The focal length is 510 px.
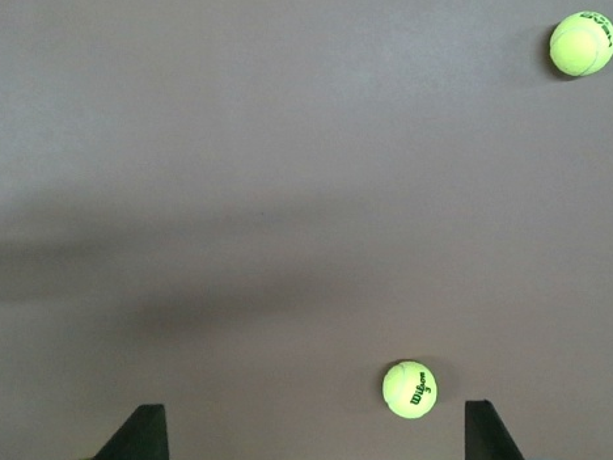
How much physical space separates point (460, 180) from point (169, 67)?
373 millimetres

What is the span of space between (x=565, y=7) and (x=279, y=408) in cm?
61.6

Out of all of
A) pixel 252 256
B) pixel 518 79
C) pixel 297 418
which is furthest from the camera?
pixel 297 418

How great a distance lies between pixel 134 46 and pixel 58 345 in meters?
0.404

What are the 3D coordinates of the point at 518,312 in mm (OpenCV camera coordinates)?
(274, 107, 635)

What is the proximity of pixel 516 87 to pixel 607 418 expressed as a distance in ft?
1.519

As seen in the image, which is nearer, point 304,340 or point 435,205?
point 435,205

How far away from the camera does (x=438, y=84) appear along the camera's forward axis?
58.5 cm

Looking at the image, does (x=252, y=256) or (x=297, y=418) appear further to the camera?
(x=297, y=418)

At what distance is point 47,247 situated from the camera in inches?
26.67

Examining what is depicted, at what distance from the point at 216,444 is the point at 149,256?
0.281m

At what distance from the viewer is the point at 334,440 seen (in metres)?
0.701

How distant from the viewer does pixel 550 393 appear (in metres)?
0.655

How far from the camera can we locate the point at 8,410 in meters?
0.737

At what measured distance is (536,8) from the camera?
55.5 centimetres

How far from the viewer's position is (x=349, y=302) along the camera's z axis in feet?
2.147

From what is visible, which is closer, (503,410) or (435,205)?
(435,205)

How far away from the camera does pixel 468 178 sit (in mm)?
605

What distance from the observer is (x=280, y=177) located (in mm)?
628

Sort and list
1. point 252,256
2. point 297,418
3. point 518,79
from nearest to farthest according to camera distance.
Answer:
1. point 518,79
2. point 252,256
3. point 297,418

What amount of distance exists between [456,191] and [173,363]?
43.5cm

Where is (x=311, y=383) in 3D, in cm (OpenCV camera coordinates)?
(0.7, 20.6, 68.5)

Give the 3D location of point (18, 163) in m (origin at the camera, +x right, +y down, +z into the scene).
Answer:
(-0.355, -0.083, 0.656)
